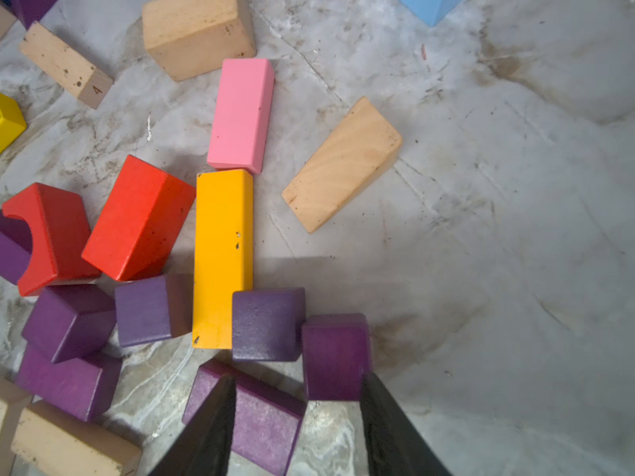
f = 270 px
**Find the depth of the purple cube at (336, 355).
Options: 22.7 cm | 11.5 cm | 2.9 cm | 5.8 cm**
11.5 cm

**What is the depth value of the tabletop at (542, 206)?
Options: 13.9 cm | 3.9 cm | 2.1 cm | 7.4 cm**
13.9 cm

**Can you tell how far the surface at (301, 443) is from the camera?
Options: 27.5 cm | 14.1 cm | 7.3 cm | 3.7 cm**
14.1 cm

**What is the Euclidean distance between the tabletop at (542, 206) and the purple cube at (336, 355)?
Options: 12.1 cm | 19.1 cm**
12.1 cm

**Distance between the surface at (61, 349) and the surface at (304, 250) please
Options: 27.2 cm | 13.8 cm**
13.8 cm

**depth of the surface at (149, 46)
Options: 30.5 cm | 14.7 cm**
14.7 cm

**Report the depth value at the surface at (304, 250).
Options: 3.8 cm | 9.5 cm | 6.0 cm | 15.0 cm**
15.0 cm

